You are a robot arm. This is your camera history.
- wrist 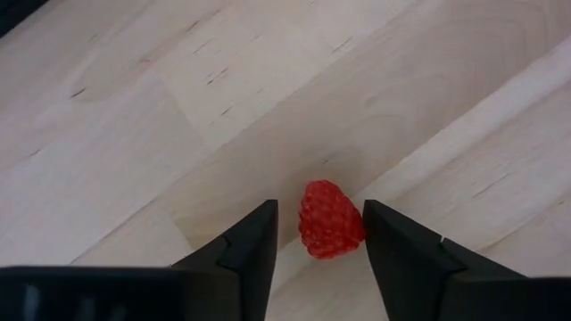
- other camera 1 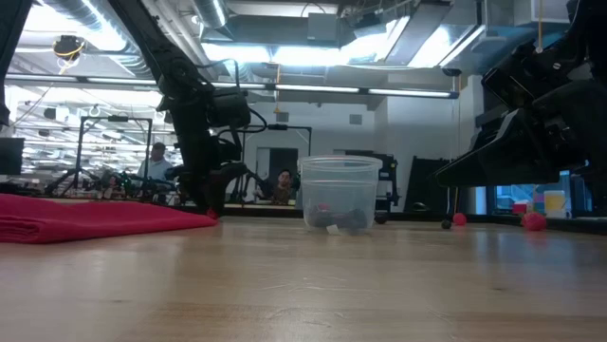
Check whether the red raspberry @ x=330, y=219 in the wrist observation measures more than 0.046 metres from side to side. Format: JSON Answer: {"answer": false}
